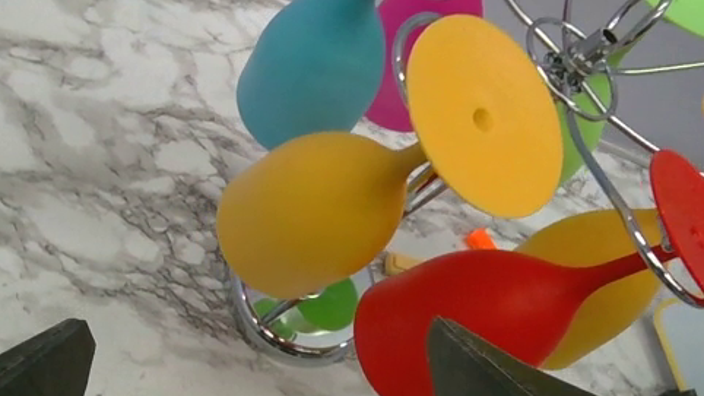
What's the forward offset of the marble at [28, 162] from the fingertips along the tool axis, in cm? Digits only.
29.5
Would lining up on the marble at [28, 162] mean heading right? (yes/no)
no
